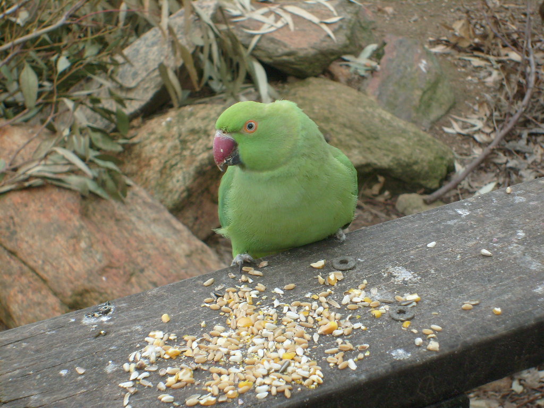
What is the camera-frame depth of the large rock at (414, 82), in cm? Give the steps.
Edge pixels: (379, 65), (455, 100)
Actual size across the view ≈ 11.3 cm
Apparent size = √((455 − 379)² + (100 − 65)²) = 84 px
Focal length ≈ 1660 px
Depth = focal length × actual size ÷ apparent size = 1660 × 11.3 ÷ 84 = 223.3 cm
